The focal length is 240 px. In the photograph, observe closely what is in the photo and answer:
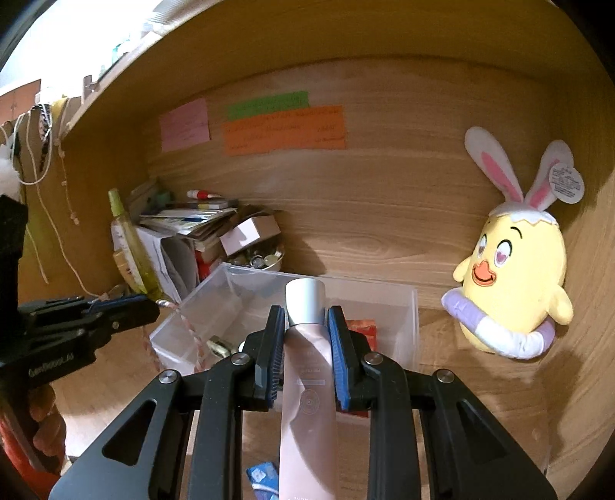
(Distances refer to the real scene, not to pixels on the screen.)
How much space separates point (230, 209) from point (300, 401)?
35.4 cm

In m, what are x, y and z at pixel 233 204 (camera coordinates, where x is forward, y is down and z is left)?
(0.407, -0.092, 0.124)

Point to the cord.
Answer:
[190,330]

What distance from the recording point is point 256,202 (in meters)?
0.40

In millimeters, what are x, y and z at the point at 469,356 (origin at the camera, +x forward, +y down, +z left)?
(224, 127, -209)

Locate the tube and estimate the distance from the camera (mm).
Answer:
(308, 384), 87 mm

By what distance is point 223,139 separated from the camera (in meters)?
0.36

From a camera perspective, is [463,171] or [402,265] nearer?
[463,171]

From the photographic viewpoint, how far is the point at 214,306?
0.30m

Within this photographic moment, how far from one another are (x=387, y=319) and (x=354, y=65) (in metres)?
0.34

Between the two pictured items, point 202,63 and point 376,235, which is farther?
point 376,235

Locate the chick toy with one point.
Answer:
(514, 277)

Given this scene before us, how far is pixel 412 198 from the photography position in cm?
30.4

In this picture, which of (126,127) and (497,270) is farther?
(126,127)

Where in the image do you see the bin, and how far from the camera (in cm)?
(415, 326), 20.0 cm

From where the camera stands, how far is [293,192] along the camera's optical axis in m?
0.37

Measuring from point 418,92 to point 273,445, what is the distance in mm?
434

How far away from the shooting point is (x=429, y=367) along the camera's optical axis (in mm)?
228

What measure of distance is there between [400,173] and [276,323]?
28.0 cm

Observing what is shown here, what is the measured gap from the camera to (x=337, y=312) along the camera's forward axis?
0.361 ft

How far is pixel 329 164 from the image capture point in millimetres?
326
